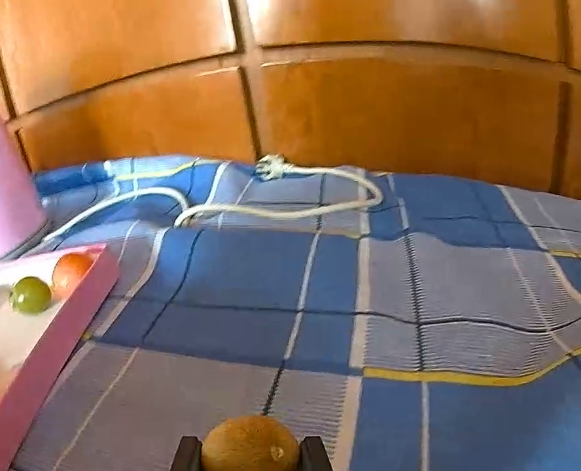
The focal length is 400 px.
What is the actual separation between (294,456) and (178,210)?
367mm

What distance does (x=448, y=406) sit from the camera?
0.584 ft

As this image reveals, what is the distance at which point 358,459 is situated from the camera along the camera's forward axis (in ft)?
0.507

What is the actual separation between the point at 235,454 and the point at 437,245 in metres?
0.268

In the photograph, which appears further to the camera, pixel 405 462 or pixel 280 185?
pixel 280 185

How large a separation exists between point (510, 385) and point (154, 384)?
7.85 inches

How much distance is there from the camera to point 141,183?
51.1 cm

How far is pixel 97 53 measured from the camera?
0.465 meters

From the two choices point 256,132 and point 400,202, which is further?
point 256,132

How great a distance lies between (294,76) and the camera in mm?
458

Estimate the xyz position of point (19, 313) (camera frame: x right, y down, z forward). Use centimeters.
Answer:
(-21.2, 5.0, 26.1)

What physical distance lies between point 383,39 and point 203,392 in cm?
41.4

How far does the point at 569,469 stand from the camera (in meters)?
0.129

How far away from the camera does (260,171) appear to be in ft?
1.638

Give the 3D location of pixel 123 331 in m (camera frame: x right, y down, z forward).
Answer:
(-0.113, 0.062, 0.250)

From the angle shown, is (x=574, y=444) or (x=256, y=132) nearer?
(x=574, y=444)

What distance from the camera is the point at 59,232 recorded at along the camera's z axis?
0.419 metres

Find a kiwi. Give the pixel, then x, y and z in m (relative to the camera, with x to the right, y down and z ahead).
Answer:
(250, 464), at (-0.010, 0.060, 0.093)
